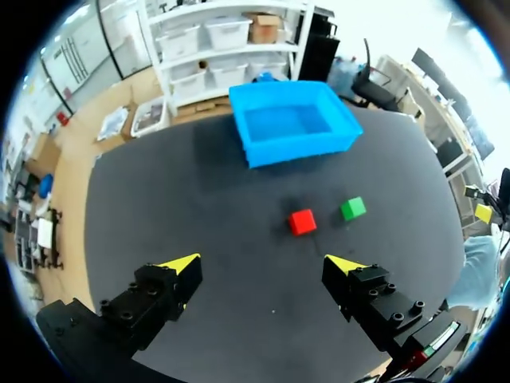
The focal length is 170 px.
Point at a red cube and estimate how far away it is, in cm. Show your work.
Location: (301, 219)
Endpoints: (299, 211), (305, 233)
Span in pixels = sqrt((305 - 299)**2 + (233 - 211)**2) = 23 px
Real span ~ 3.3 cm
Depth = focal length * real span / span in pixels = 170 * 3.3 / 23 = 24.4 cm
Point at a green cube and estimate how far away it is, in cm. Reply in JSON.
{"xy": [353, 207], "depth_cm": 25.3}
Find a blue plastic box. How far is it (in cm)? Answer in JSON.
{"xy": [288, 120], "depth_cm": 34.7}
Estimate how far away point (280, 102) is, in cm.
34.9
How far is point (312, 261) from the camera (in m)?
0.25
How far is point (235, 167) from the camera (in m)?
0.30
